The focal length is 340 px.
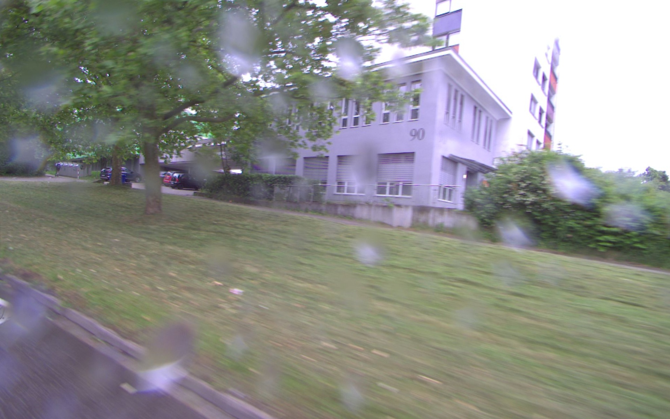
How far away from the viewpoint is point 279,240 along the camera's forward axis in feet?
28.1

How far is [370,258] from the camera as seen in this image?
7.08m

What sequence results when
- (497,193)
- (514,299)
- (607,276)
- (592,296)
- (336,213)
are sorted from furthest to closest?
(336,213)
(497,193)
(607,276)
(592,296)
(514,299)

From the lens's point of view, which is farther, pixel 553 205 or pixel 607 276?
pixel 553 205

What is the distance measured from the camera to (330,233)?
33.9 ft

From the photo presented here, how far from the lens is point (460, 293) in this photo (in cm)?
524

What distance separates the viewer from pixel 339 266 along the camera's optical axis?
6387mm

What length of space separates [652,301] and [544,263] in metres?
2.63

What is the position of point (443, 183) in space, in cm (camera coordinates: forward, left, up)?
(1842, -570, 181)

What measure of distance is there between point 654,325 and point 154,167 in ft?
39.3

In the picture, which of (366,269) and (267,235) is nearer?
(366,269)

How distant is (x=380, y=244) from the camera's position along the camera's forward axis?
29.3 ft

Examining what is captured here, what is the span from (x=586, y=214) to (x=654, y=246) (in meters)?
2.11

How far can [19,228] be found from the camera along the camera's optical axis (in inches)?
303

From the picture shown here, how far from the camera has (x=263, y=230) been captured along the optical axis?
10.2 m

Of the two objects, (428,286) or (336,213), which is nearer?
(428,286)

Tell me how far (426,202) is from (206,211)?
1033 cm

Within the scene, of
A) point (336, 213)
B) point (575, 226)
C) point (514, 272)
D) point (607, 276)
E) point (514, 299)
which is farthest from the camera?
point (336, 213)

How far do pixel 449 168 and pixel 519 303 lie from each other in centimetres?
1499

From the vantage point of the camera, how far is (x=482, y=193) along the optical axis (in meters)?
15.3

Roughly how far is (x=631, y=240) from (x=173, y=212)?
16.3 m

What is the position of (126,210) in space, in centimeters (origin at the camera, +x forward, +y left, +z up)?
(1272, 774, 30)

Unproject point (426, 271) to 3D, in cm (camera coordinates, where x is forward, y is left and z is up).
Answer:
(623, -163, -92)
